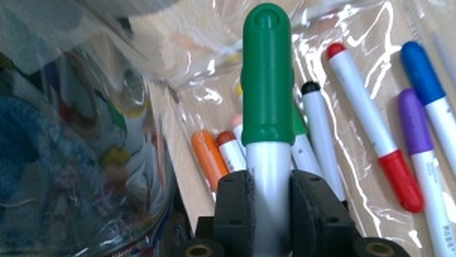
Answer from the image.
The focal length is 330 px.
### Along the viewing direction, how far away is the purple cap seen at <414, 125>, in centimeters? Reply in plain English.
Measured from the camera, the purple cap seen at <414, 125> is 22.9 cm away.

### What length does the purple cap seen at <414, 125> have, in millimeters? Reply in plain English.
Measured end to end, the purple cap seen at <414, 125> is approximately 45 mm.

